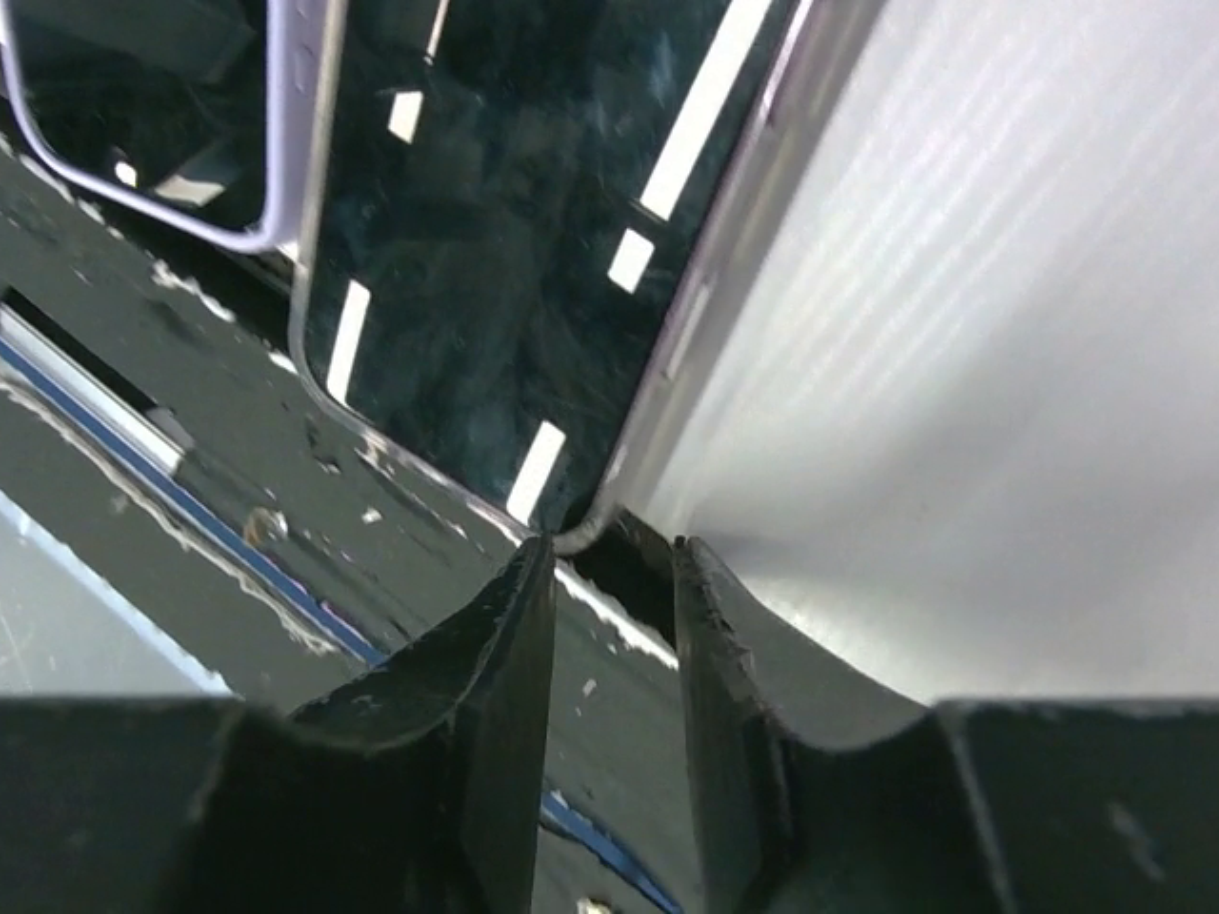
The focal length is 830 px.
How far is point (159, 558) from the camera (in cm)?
22.8
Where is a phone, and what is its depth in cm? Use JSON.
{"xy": [562, 143], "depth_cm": 12.4}
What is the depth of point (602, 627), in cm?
16.9
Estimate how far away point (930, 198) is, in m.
0.111
